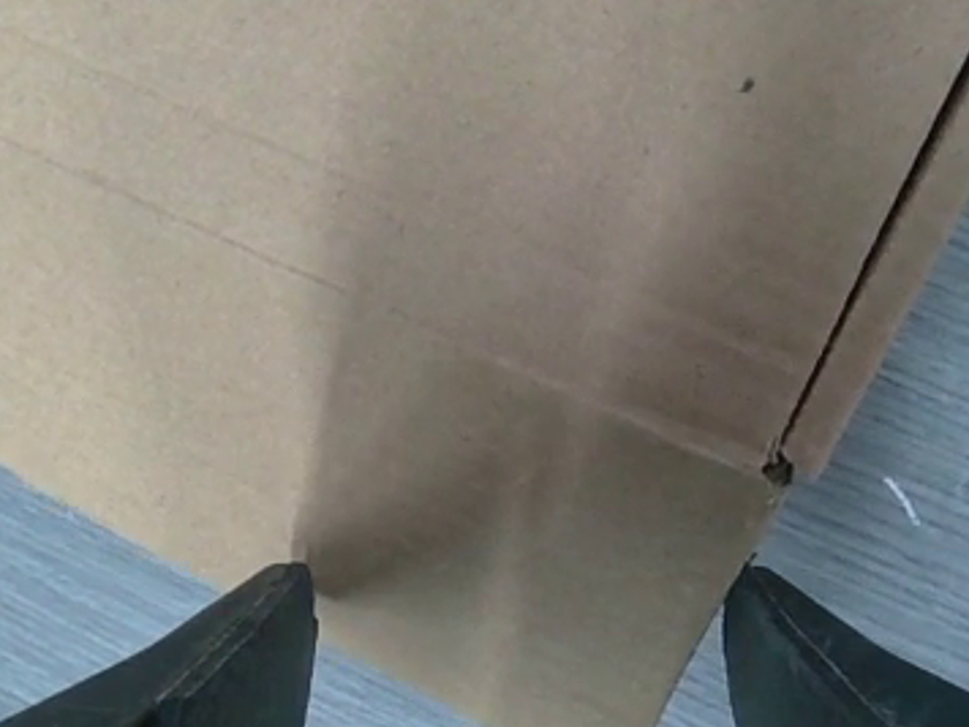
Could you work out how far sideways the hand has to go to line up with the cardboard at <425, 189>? 0.3 in to the left.
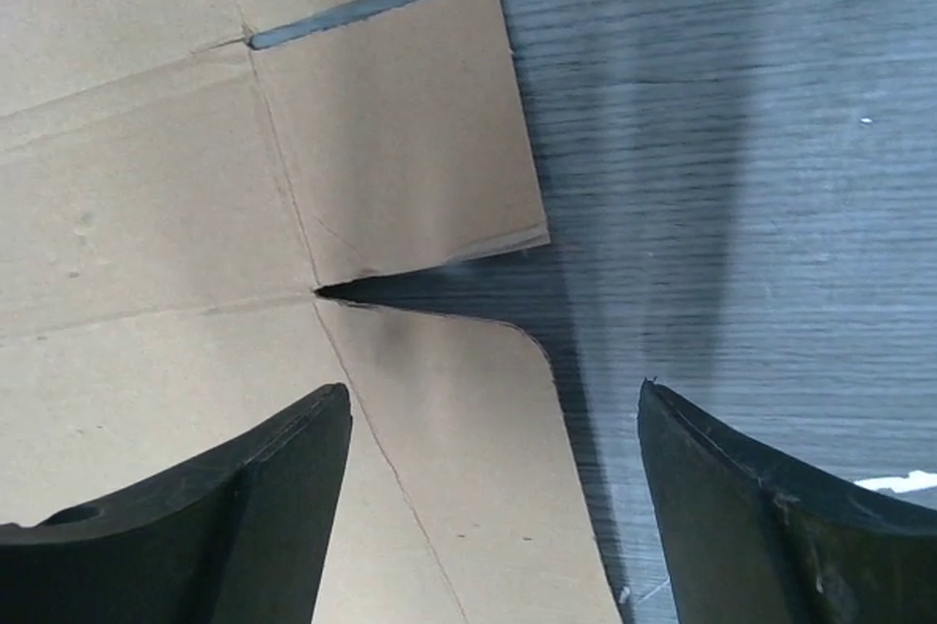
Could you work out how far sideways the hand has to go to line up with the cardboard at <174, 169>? 3.2 in to the left.
